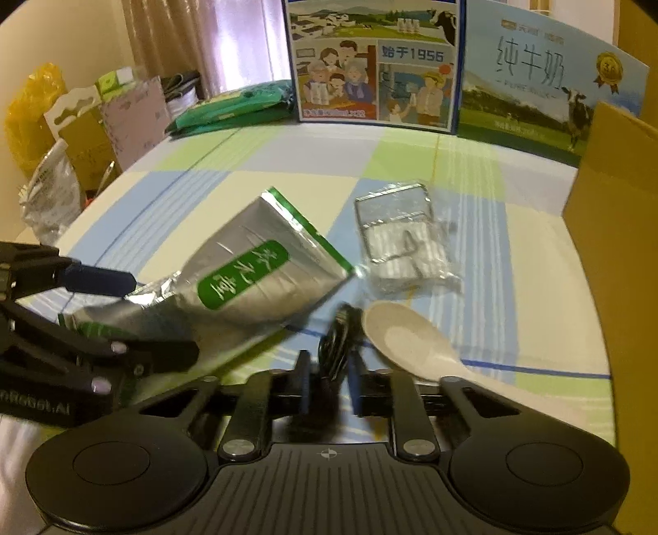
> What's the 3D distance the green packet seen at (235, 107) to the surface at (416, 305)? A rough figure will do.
Approximately 389 mm
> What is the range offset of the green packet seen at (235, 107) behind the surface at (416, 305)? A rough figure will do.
Approximately 201 mm
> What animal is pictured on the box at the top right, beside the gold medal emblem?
Cow
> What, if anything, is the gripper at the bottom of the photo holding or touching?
The gripper appears to be touching a dark bundled cable between its jaws.
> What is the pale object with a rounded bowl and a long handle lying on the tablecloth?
A spoon
